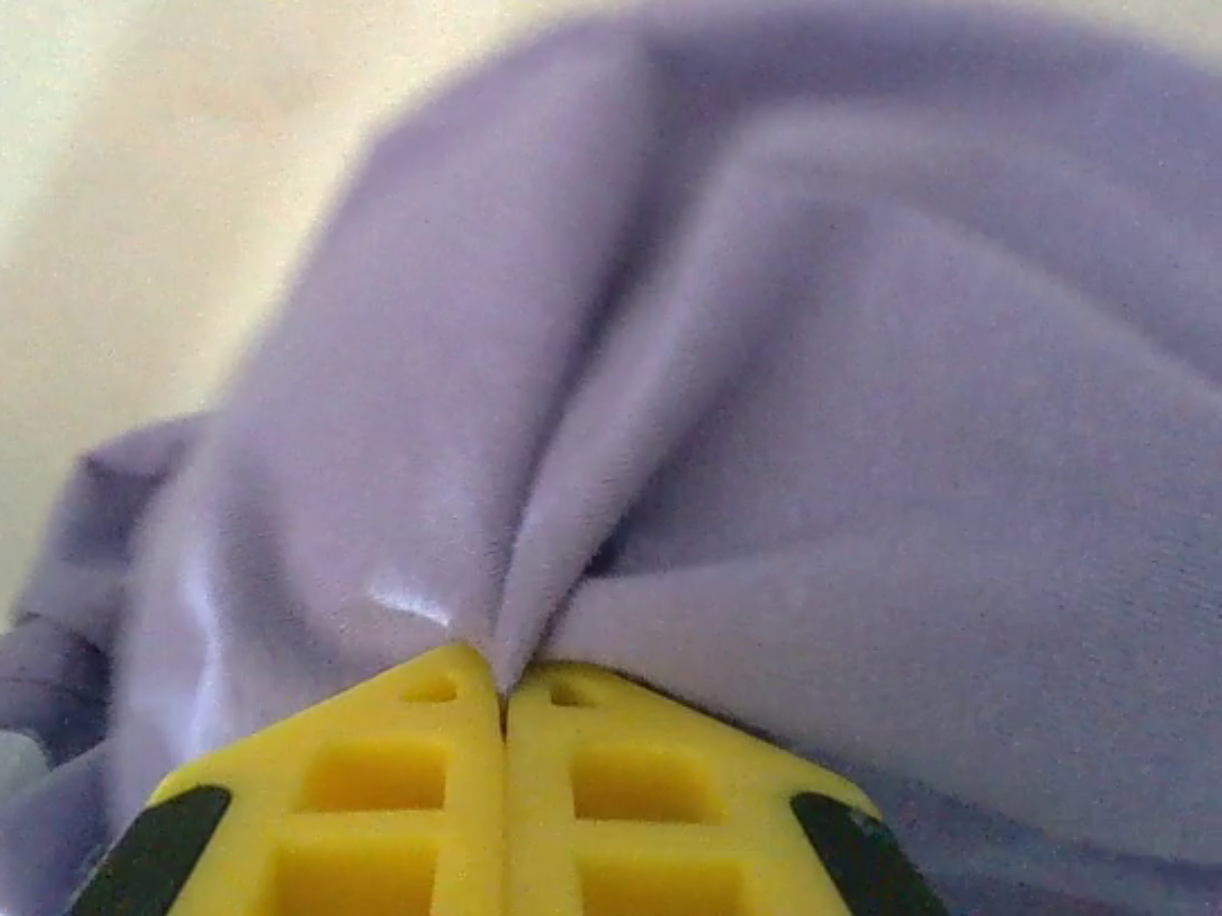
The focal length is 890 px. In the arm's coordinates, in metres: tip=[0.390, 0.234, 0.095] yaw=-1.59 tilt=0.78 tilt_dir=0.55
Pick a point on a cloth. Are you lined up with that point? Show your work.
Cloth: at (750, 354)
Spot straight below the gripper: (718, 619)
Gap right in the picture ≈ 0.022 m
Gap up in the picture ≈ 0.037 m
Picture right, in the arm's axes = (cos(yaw), sin(yaw)) = (cos(-1.59), sin(-1.59)) = (-0.019, -1.000)
Picture up, in the arm's axes = (-sin(yaw), cos(yaw)) = (1.000, -0.019)
Move = gap right × picture right + gap up × picture up = 0.022 × (-0.019, -1.000) + 0.037 × (1.000, -0.019) = (0.037, -0.023) m
Goal = tip + move = (0.390, 0.234) + (0.037, -0.023) = (0.427, 0.211) m
Distance to move = √(0.037² + (-0.023)²) = 0.044 m
Lined up (within 0.02 m)? 0.044 ≥ 0.02, so no
